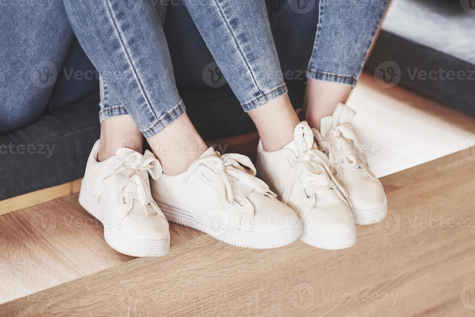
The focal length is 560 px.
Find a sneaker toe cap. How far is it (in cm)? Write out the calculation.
Pixel: (331, 219)
Opposite edges: (305, 219), (353, 220)
Size in pixels = sqrt((353 - 305)**2 + (220 - 219)**2) = 48 px
Actual size ~ 7.7 cm
Depth = focal length * actual size / size in pixels = 560 * 7.7 / 48 = 89.8 cm
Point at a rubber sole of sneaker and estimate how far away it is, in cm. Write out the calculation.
Pixel: (231, 232)
Opposite edges: (162, 212), (295, 240)
Size in pixels = sqrt((295 - 162)**2 + (240 - 212)**2) = 136 px
Actual size ~ 21.7 cm
Depth = focal length * actual size / size in pixels = 560 * 21.7 / 136 = 89.4 cm
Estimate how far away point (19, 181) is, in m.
0.97
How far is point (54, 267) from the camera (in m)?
0.85
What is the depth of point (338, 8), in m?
1.02
